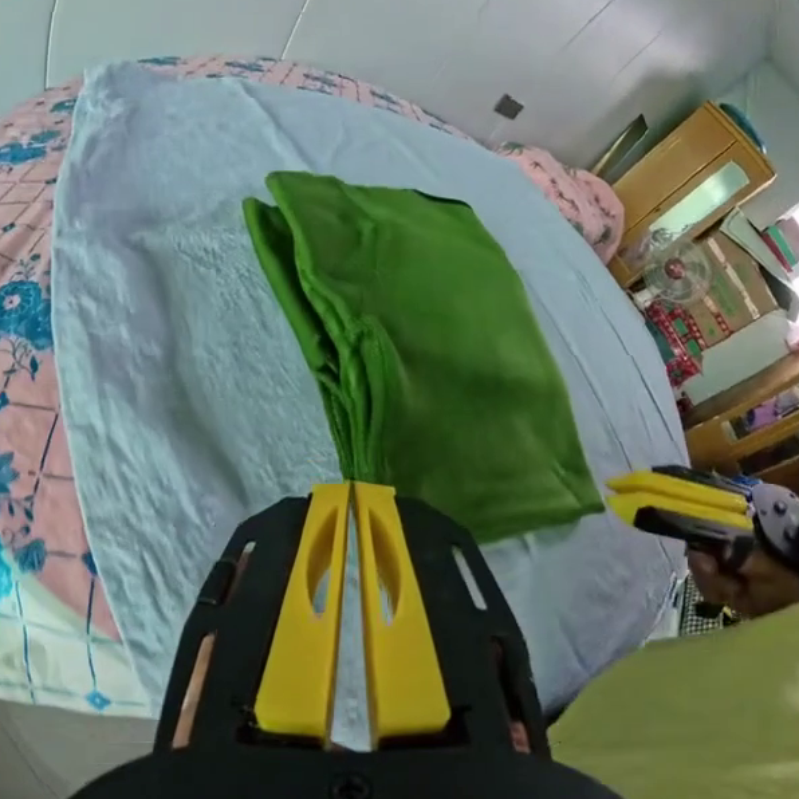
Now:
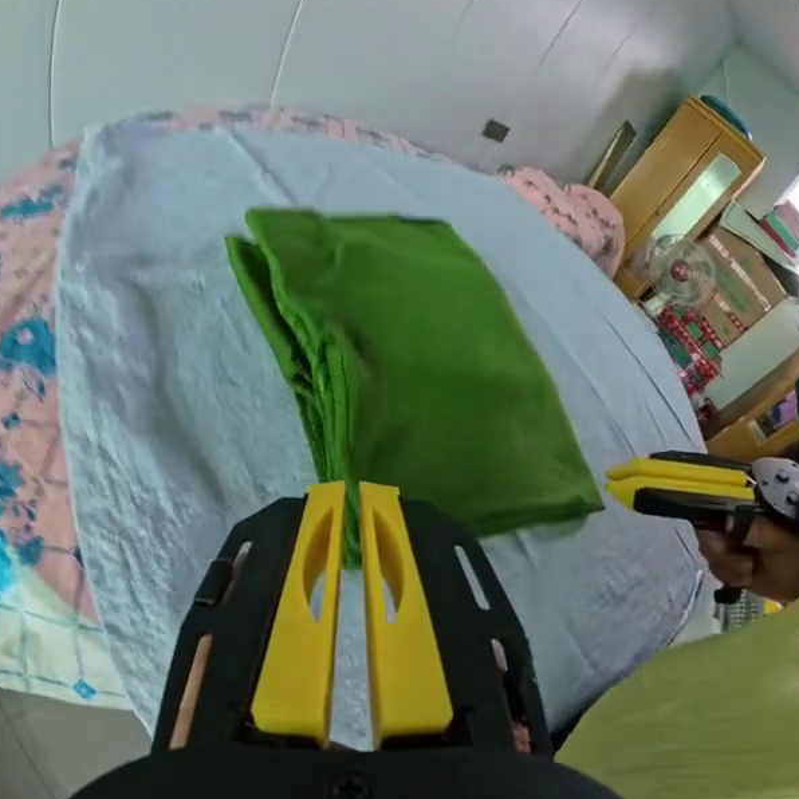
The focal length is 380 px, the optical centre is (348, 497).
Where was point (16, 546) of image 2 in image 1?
[14, 550]
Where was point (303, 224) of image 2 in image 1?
[327, 194]
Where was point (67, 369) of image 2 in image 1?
[67, 345]
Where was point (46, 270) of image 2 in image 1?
[37, 225]
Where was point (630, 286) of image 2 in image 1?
[622, 275]
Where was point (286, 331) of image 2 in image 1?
[311, 315]
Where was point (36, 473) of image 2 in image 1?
[33, 466]
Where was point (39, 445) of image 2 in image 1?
[34, 433]
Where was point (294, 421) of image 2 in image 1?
[318, 414]
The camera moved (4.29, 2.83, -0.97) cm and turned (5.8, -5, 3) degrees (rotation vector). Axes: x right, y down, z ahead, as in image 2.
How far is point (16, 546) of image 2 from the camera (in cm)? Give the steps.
In image 1: (14, 550)
Lens distortion: too large to triangulate
Depth ≈ 20.2 cm
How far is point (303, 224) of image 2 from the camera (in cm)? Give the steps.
In image 1: (327, 194)
Lens distortion: too large to triangulate
Depth ≈ 35.6 cm
